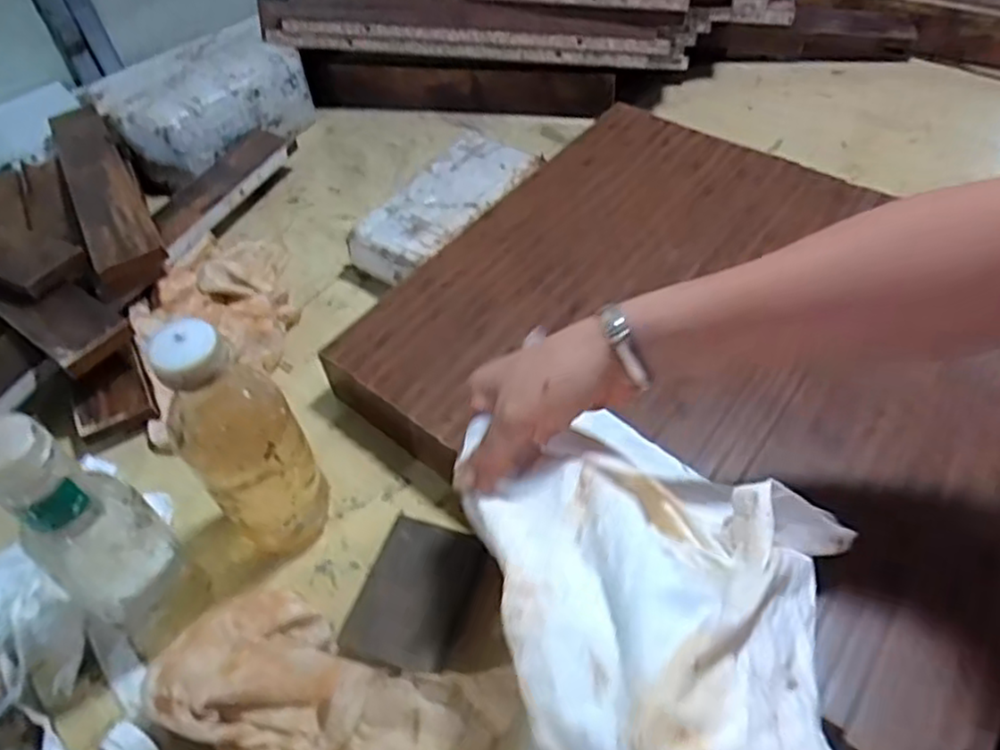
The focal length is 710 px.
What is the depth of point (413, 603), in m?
0.47
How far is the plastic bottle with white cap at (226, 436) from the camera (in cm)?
47.1
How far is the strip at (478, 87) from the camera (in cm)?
91.1
